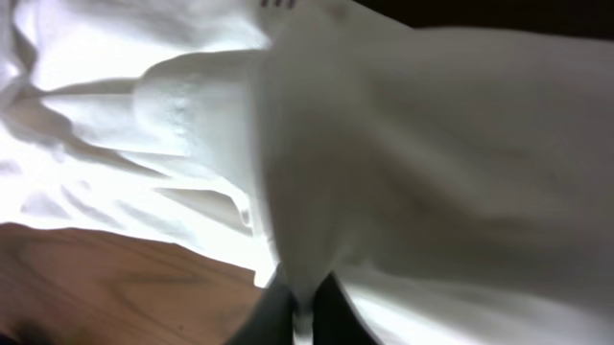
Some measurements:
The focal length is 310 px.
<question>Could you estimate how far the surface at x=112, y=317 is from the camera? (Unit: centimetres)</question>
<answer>Maybe 26.3 cm.</answer>
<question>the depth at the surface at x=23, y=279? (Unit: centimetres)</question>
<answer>Approximately 28.9 cm.</answer>
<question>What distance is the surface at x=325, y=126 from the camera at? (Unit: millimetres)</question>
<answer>It's about 125 mm away.</answer>
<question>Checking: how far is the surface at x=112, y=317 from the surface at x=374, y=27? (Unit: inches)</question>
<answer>The distance is about 11.8 in.</answer>
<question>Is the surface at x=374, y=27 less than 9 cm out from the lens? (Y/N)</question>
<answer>N</answer>
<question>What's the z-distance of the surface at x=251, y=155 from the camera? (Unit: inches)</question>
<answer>I'd say 5.1 in.</answer>
